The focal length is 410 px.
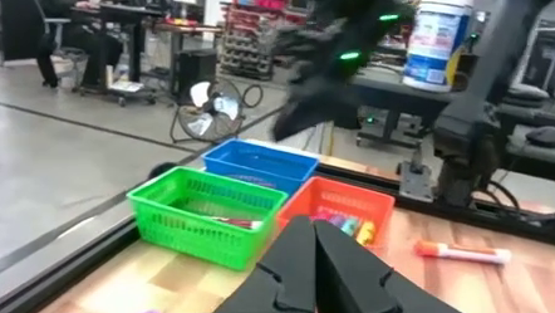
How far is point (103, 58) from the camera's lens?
3.931 metres

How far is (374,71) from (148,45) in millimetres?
3787

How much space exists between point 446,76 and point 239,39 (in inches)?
166.57

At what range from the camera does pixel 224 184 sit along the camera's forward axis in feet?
1.676

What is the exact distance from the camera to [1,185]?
2209 mm

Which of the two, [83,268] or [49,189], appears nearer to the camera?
[83,268]

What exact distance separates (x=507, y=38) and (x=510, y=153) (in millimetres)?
399

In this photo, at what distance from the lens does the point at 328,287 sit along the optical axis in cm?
8.2

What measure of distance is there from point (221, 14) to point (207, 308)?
4757mm

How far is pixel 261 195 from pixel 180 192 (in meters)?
0.108

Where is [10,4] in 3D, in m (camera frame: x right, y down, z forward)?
(-2.554, -1.453, 3.895)

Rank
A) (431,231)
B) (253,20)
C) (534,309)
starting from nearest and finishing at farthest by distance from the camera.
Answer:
(534,309)
(431,231)
(253,20)

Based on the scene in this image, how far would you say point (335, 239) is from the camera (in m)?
0.089

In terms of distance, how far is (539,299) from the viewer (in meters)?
0.448

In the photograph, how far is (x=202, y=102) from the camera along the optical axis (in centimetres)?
326.4

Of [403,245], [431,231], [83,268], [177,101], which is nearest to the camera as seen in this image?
[83,268]

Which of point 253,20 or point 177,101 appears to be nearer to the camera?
point 177,101

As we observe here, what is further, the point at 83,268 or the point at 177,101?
the point at 177,101

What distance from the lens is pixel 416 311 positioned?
6.0 cm

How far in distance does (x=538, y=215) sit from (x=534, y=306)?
227mm

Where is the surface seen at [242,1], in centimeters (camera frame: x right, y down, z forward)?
(-40.1, -178.6, 473.8)

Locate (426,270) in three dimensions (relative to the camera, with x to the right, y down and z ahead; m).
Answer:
(0.176, 0.135, 0.476)

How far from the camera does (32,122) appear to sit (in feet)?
10.451
